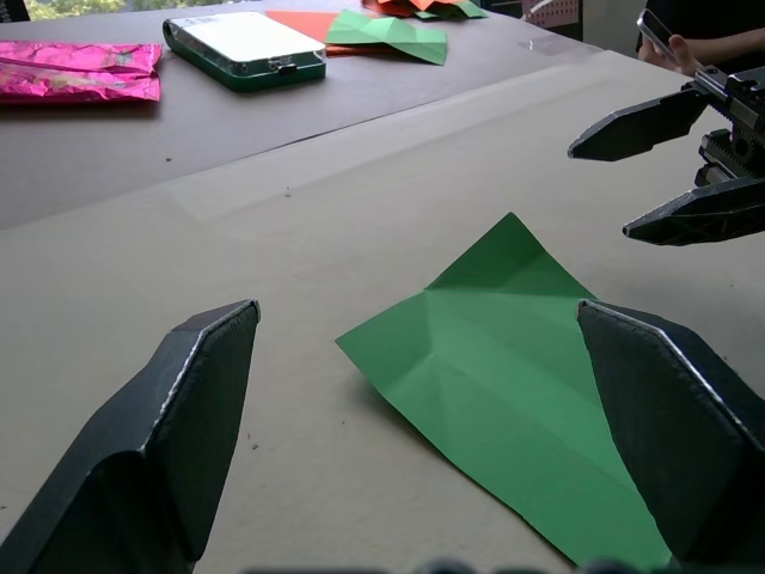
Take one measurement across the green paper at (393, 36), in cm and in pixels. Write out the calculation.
Real span ≈ 14.0 cm
Edge pixels: (332, 25), (446, 46)
Span in pixels = √((446 - 332)² + (46 - 25)²) = 116 px
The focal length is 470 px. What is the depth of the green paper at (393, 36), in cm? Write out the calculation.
Depth = focal length × real span / span in pixels = 470 × 14.0 / 116 = 56.7 cm
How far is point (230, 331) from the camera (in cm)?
8.4
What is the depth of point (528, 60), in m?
0.590
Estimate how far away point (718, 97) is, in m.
0.229
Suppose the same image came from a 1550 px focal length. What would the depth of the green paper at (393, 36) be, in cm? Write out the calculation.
Depth = focal length × real span / span in pixels = 1550 × 14.0 / 116 = 187.1 cm
